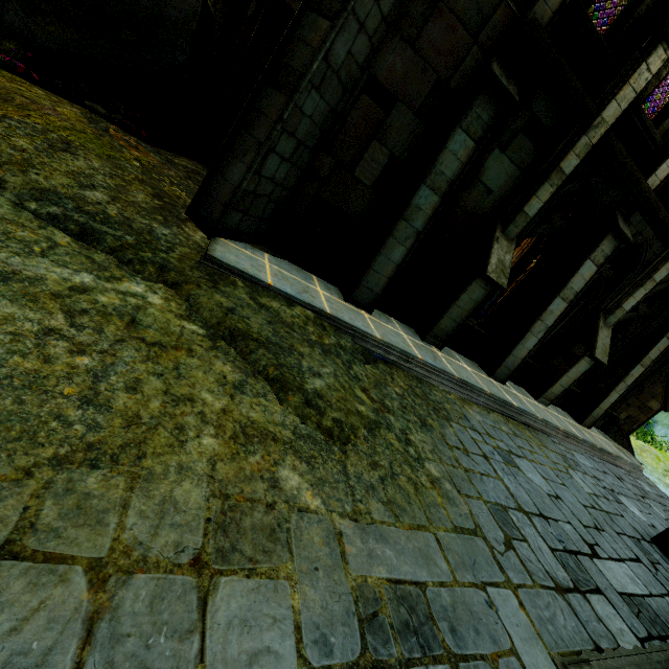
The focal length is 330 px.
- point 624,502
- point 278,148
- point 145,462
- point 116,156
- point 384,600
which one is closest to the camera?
point 145,462

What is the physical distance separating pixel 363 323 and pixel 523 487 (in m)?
3.71

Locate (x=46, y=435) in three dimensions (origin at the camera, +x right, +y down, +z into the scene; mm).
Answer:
(-1674, 586, 1944)

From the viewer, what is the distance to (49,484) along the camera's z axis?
177 centimetres

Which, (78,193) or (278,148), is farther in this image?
(278,148)

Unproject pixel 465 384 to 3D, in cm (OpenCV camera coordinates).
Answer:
(288, 109, 734)

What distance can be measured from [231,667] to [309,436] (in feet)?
5.93

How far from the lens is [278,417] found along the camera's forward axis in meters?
3.24

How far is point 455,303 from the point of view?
7.56 metres

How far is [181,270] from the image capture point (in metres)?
4.23

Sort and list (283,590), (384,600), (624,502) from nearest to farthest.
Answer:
(283,590)
(384,600)
(624,502)

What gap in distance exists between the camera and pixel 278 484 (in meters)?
2.61

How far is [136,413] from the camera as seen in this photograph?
2393 mm

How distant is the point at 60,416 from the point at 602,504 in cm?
911

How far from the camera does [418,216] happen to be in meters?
6.47

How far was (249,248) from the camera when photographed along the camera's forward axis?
19.7 ft

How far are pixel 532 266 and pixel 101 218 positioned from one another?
913cm

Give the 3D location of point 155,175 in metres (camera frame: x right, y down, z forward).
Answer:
(-3.21, -2.86, 6.00)

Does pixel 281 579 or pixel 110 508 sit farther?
pixel 281 579

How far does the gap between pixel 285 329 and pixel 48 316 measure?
2.53 m

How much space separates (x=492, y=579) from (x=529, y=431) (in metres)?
5.94

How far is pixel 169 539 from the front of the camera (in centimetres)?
188
